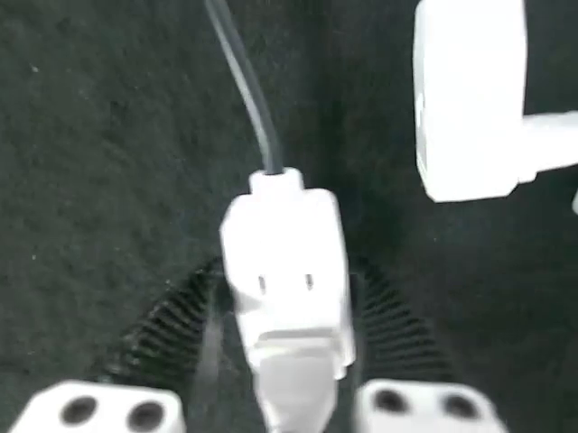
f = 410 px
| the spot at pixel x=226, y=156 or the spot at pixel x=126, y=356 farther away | the spot at pixel x=226, y=156 |
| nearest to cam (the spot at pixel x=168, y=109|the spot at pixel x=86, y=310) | the spot at pixel x=168, y=109 |
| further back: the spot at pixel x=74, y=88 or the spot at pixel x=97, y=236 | the spot at pixel x=97, y=236 |
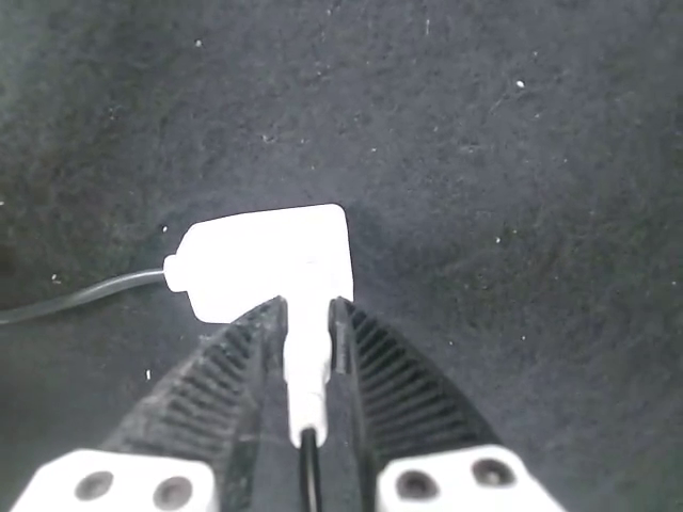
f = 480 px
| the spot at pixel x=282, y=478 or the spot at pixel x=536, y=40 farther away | the spot at pixel x=282, y=478 |
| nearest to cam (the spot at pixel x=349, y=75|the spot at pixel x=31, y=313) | the spot at pixel x=349, y=75 |
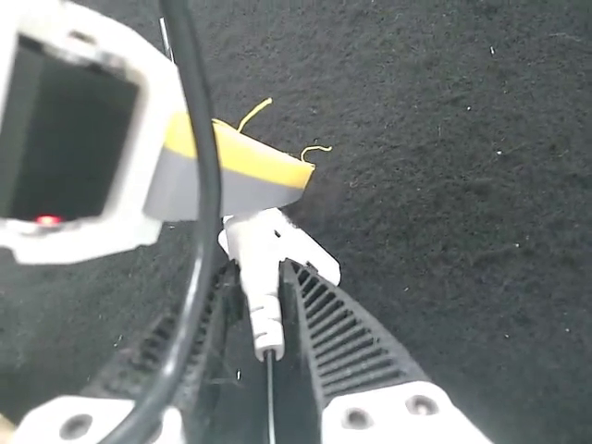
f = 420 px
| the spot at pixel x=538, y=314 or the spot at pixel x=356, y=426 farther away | the spot at pixel x=538, y=314 |
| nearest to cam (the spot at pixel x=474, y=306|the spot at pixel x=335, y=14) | the spot at pixel x=474, y=306 |
